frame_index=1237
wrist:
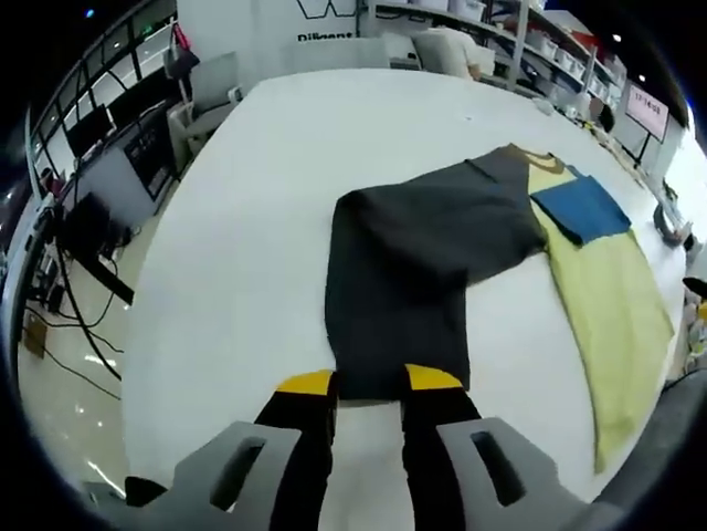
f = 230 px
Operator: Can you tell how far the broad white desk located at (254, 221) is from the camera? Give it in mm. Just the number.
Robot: 194
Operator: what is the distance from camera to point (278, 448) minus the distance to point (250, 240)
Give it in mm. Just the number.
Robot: -133
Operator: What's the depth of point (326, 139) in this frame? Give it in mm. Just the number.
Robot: 278
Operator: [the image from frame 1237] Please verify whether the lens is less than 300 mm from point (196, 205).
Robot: Yes.
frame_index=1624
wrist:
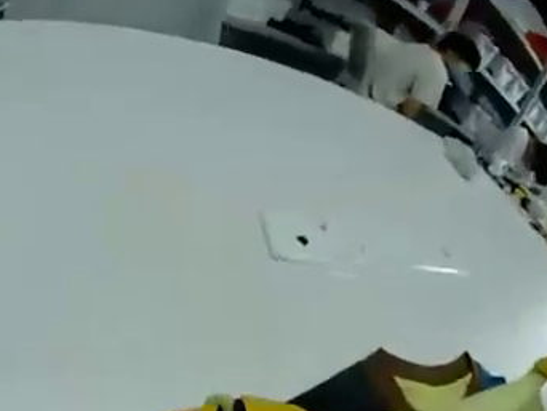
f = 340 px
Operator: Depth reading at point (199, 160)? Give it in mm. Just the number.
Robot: 304
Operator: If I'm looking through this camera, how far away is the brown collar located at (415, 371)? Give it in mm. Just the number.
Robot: 216
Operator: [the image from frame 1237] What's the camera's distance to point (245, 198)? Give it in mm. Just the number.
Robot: 214
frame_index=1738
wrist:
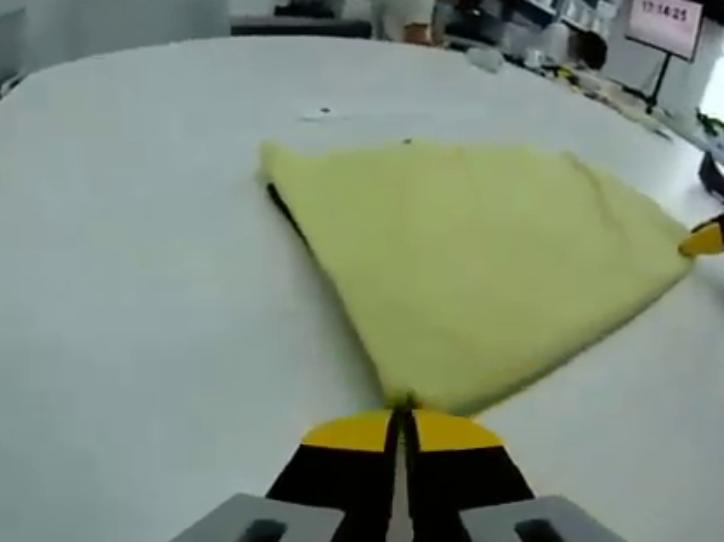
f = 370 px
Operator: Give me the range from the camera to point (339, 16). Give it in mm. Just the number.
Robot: 1878
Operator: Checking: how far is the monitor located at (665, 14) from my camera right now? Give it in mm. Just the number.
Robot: 1151
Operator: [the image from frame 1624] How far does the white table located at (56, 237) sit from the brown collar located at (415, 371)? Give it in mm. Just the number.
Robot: 267
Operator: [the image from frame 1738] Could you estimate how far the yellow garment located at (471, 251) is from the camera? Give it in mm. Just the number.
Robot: 199
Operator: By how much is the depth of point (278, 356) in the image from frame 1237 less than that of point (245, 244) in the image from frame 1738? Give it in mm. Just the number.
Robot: 62
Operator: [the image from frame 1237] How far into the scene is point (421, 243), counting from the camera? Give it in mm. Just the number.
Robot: 168
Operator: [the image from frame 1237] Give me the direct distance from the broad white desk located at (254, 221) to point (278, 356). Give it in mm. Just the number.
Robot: 123
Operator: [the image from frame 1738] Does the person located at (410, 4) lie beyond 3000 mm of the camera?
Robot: No.
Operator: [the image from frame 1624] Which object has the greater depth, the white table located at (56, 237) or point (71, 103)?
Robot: point (71, 103)
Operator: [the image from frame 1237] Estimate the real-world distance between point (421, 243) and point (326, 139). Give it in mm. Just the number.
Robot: 206
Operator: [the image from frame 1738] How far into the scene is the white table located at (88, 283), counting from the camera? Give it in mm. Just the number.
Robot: 153
